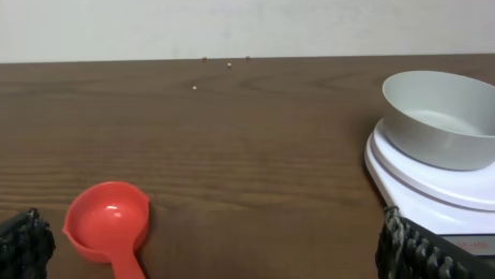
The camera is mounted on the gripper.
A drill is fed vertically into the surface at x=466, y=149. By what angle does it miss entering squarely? Around 77 deg
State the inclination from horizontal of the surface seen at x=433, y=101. Around 79 deg
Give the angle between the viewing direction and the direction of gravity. Around 54 deg
